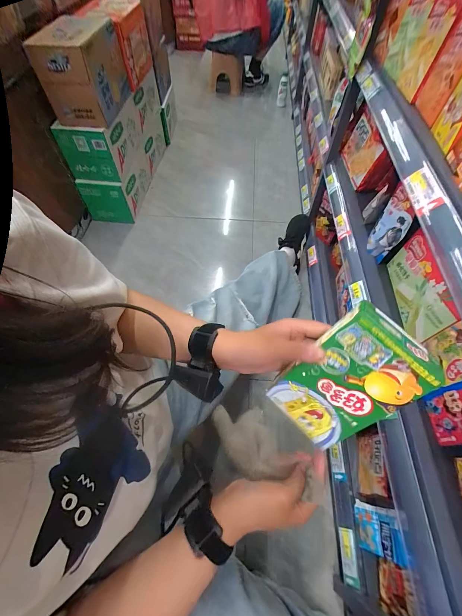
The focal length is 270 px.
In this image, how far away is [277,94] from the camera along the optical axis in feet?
6.120

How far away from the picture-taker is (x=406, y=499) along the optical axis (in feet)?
1.676

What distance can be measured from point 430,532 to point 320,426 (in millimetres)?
384

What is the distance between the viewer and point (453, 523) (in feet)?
1.407

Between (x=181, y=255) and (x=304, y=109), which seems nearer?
(x=181, y=255)

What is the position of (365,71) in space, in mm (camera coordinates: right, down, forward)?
(349, -612, 689)

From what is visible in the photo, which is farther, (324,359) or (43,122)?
(43,122)

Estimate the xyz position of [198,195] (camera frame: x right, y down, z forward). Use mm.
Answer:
(-174, -595, 1406)

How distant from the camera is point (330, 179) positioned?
2.986 feet

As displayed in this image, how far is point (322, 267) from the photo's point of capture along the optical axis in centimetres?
107.8

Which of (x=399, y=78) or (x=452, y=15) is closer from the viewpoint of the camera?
(x=452, y=15)

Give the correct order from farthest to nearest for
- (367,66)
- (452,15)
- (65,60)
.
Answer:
(65,60)
(367,66)
(452,15)

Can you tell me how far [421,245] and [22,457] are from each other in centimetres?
70.9

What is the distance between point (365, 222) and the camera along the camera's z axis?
75.8 cm

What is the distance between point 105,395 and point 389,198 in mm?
731

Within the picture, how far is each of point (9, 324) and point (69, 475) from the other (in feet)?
0.492

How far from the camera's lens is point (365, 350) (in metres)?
0.250

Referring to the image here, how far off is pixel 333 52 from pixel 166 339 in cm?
157.2

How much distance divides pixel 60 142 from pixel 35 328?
1.198m

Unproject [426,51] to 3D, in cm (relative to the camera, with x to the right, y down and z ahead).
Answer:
(37.4, -49.1, 51.0)

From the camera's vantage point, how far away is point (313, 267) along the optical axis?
111.0cm

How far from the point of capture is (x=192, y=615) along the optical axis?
29.6 centimetres

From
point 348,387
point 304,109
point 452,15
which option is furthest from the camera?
point 304,109
